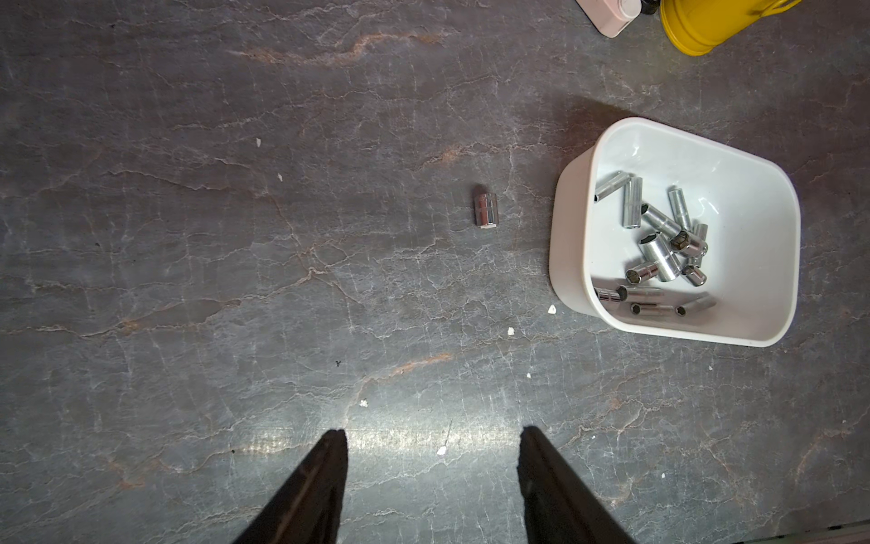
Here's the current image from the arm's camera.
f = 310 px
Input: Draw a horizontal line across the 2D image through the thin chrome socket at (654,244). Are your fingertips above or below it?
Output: Below.
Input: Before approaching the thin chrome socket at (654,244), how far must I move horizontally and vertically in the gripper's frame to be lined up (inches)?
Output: Right 8.9 inches; down 1.2 inches.
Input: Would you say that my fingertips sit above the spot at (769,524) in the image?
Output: Yes.
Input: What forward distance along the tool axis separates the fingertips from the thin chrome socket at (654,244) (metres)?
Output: 0.224 metres.
